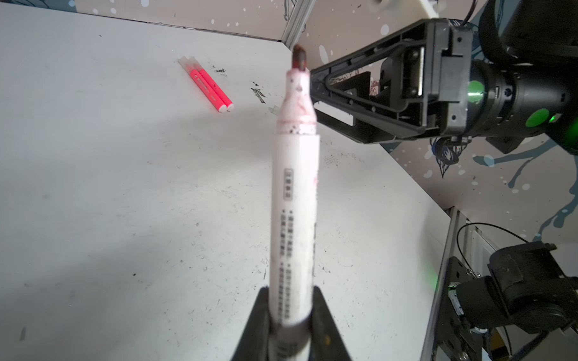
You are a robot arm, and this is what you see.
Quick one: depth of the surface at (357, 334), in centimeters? 27
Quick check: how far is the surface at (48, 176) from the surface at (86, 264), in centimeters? 10
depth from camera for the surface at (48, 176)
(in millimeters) 210
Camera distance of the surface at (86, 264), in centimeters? 19
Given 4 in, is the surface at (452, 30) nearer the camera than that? No
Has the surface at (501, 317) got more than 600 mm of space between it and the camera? No
